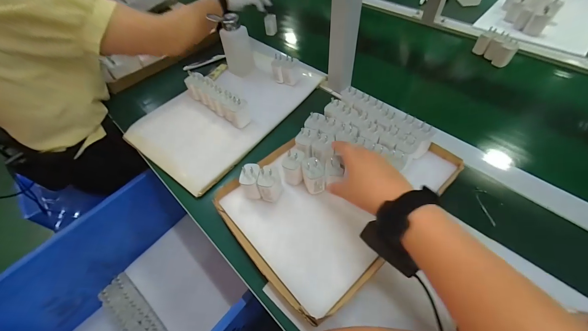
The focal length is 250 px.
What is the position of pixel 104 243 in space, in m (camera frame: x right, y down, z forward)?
(-0.446, 0.184, 0.585)

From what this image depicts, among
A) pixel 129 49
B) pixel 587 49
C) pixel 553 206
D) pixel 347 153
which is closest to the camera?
pixel 347 153

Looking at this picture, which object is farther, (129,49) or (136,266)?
(136,266)

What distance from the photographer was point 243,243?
14.51 inches

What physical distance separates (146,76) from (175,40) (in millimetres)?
235

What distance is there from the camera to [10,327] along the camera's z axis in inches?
19.61

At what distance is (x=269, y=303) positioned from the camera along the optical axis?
1.113ft

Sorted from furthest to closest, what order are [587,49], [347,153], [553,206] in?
[587,49] > [553,206] > [347,153]

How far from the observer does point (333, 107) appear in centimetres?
47.1

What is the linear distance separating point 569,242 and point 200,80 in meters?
0.696

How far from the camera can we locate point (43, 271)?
0.514 meters

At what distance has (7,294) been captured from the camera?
486 millimetres

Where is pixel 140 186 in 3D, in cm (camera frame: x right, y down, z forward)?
(-38.2, 5.3, 62.1)

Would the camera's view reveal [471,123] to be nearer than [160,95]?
No

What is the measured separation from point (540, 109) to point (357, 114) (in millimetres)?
529

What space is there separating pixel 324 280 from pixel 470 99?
77.9 cm

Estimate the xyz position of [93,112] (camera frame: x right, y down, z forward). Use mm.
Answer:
(-460, -121, 571)

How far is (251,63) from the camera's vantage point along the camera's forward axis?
0.653 metres

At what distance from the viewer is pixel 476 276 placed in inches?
7.82

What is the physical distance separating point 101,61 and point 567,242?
3.153 feet

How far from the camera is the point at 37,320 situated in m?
0.546

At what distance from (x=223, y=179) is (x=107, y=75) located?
44.4cm

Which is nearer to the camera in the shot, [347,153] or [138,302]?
[347,153]
